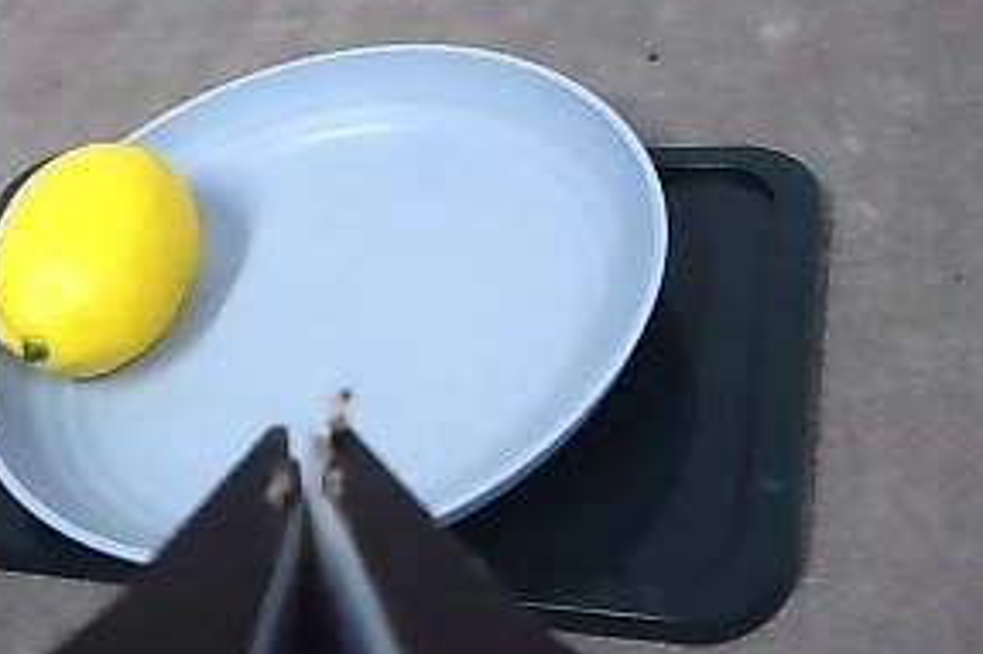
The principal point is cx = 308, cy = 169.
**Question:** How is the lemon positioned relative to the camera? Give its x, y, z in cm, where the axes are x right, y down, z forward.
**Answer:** (-5.9, 2.1, 42.3)

